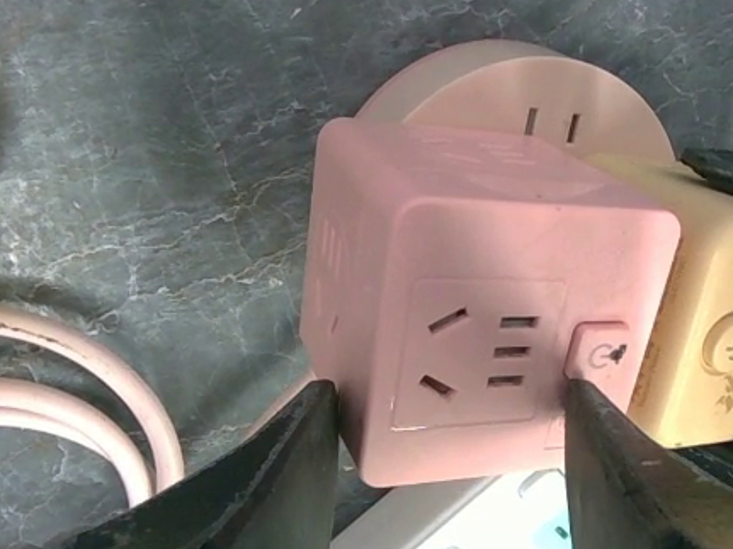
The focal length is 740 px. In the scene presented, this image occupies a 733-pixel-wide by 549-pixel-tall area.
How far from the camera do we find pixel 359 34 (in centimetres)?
19.4

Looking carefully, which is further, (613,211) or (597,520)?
(613,211)

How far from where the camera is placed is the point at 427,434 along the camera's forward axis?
137 millimetres

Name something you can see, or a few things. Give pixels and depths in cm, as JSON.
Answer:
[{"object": "round pink disc", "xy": [526, 90], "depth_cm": 18.2}, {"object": "pink cube socket", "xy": [483, 320], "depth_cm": 13.1}]

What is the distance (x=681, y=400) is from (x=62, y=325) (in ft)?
0.51

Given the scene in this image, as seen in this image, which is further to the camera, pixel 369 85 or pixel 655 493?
pixel 369 85

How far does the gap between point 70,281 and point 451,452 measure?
114 millimetres

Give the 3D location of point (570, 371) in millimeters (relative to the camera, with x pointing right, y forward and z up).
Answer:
(40, 141, -19)

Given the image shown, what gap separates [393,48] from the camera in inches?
7.76

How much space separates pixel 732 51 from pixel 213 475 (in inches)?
8.22

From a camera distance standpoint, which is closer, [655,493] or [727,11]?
[655,493]

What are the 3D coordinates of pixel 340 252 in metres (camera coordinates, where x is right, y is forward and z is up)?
(-0.005, 0.146, 0.004)

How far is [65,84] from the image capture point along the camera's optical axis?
182mm

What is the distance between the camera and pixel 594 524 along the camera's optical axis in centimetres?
10.4

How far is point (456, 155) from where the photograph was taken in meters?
0.15

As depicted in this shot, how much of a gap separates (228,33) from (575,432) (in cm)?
12.7

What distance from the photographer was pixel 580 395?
0.413 ft

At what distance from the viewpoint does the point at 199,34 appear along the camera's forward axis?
18.5 cm
